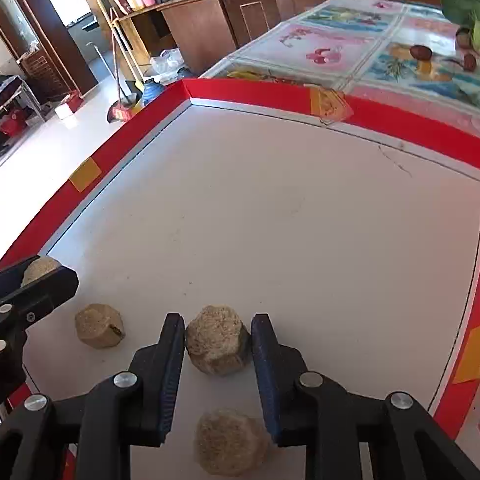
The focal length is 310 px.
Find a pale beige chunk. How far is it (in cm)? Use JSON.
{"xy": [218, 338], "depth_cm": 11.4}
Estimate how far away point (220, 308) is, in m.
0.122
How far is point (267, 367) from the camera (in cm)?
8.6
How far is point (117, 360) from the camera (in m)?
0.141
